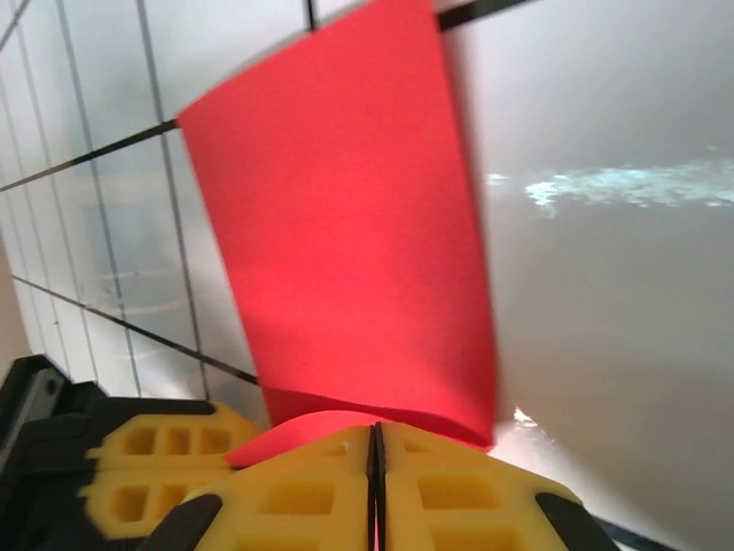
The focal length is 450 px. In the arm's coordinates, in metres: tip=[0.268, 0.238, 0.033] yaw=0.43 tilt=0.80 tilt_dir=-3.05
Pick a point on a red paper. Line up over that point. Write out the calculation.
Red paper: pixel (327, 155)
Going straight down, the gripper lands at: (442, 407)
Gap right in the image ≈ -0.034 m
Gap up in the image ≈ 0.061 m
Image right, in the arm's axes = (cos(yaw), sin(yaw)) = (cos(0.43), sin(0.43)) = (0.909, 0.417)
Image up, in the arm's axes = (-sin(yaw), cos(yaw)) = (-0.417, 0.909)
Move = gap right · image right + gap up · image up = -0.034 · (0.909, 0.417) + 0.061 · (-0.417, 0.909) = (-0.056, 0.041) m
Goal = tip + move = (0.268, 0.238) + (-0.056, 0.041) = (0.212, 0.279) m
Distance to move = √((-0.056)² + 0.041²) = 0.069 m
Lined up before the move (within 0.02 m)? 0.069 ≥ 0.02, so no
